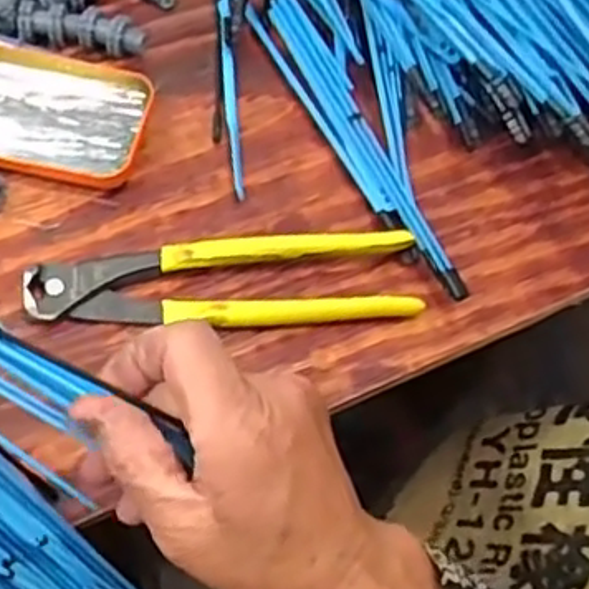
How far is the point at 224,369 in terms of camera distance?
1.055 feet

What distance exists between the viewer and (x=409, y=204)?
1.700 feet

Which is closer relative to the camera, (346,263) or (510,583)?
(346,263)

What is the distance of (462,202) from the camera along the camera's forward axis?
1.799 ft

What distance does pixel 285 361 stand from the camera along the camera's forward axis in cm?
48.9

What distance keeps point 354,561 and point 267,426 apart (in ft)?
0.214

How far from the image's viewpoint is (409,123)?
56.8cm

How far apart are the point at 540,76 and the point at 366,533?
30.7 cm

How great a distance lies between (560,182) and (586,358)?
66.1 centimetres

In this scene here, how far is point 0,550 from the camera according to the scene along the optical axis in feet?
1.271

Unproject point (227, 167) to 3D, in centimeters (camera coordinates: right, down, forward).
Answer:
(-3.9, -7.3, 53.7)

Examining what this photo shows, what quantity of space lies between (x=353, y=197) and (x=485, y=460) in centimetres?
47.1

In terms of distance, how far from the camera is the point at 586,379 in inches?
46.77

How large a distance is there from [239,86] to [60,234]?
0.495ft

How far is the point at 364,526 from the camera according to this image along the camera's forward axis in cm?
35.2

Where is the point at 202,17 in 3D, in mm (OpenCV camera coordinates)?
(-59, -177, 599)

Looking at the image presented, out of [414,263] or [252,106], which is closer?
[414,263]

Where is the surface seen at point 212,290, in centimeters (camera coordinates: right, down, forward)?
(-4.5, -0.2, 49.8)

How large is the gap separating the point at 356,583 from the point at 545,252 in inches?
10.63

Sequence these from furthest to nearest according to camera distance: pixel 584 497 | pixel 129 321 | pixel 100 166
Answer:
pixel 584 497
pixel 100 166
pixel 129 321

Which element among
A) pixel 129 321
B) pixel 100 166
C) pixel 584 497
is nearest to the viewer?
pixel 129 321

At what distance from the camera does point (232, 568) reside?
0.326 metres
